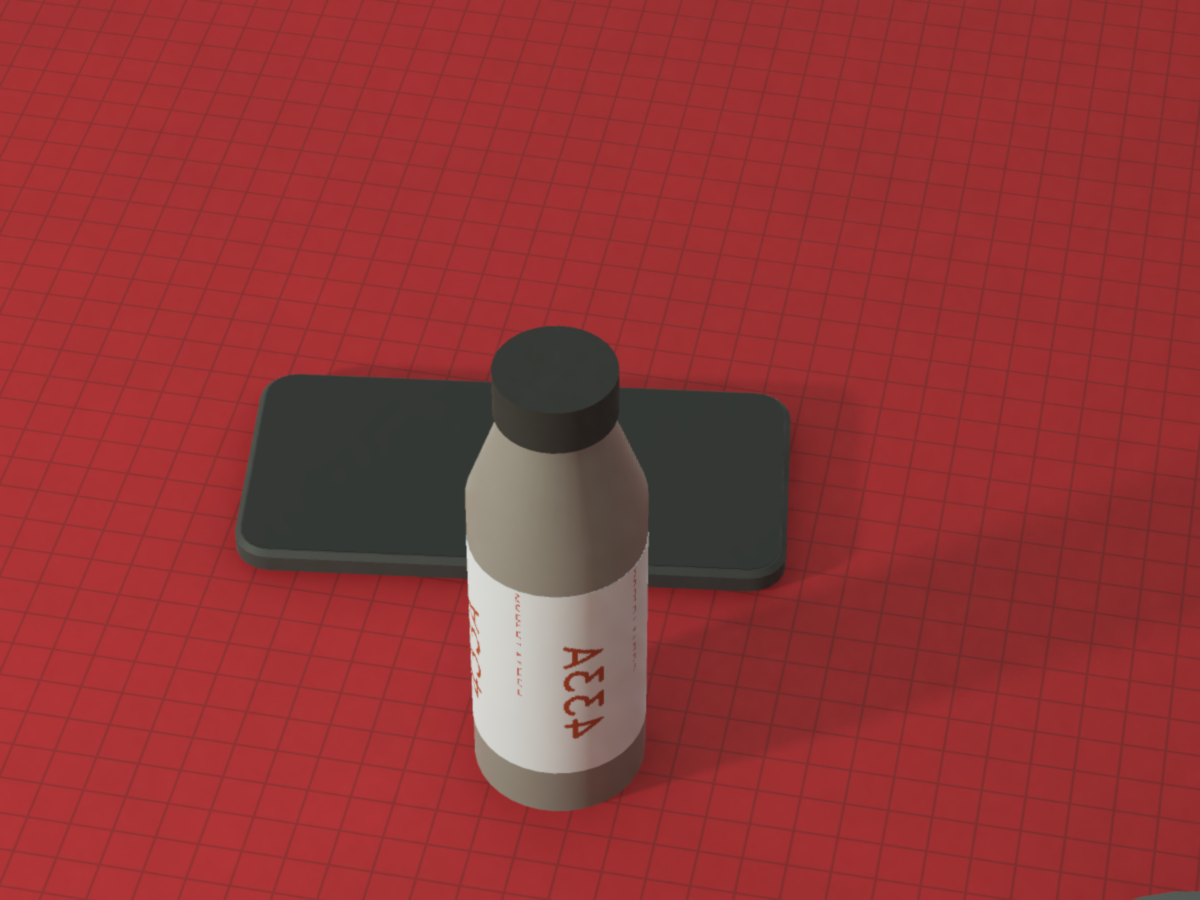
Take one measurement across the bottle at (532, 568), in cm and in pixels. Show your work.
Physical size: about 4.3 cm
Opposite edges: (468, 568), (647, 568)
Size in the image = 647 - 468 = 179 px
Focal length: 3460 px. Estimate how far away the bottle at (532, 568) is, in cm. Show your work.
Distance = focal length * physical size / size in the image = 3460 * 4.3 / 179 = 83.1 cm
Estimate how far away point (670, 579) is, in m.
0.935
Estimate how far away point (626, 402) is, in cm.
98.0
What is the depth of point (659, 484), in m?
0.956
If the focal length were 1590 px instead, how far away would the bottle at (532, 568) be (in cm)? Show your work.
Distance = focal length * physical size / size in the image = 1590 * 4.3 / 179 = 38.2 cm
